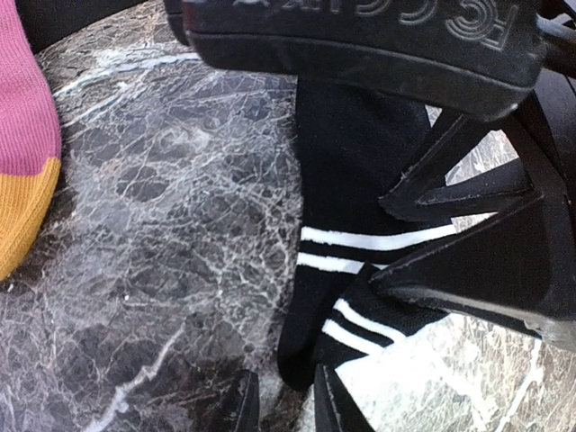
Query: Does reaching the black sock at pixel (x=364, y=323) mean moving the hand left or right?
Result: right
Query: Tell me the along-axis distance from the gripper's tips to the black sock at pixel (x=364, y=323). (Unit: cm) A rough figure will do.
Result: roughly 2 cm
